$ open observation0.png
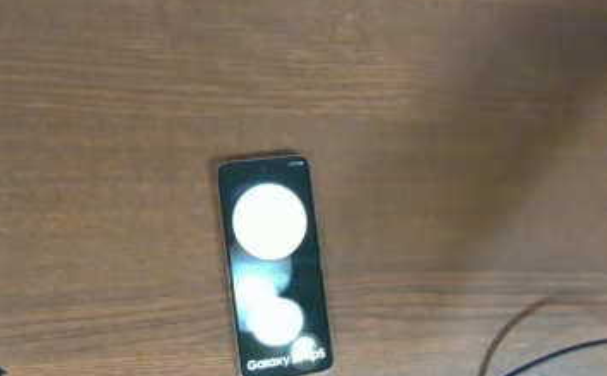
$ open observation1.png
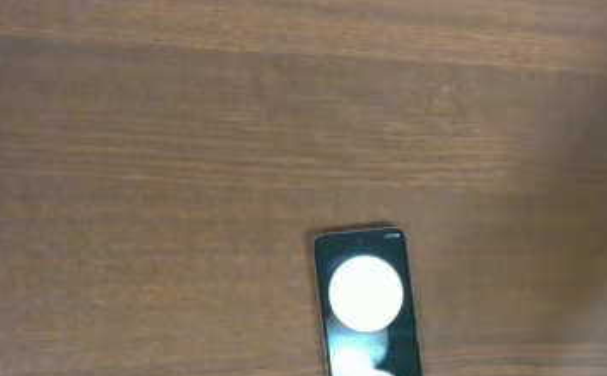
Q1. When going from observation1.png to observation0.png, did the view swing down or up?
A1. down

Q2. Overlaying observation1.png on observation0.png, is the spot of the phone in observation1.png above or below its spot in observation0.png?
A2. below

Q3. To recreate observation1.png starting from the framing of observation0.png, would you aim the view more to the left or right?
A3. left

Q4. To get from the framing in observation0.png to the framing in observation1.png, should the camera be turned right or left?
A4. left

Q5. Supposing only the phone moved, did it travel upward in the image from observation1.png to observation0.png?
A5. yes

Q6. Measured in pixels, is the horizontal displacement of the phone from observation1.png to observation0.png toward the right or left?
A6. left

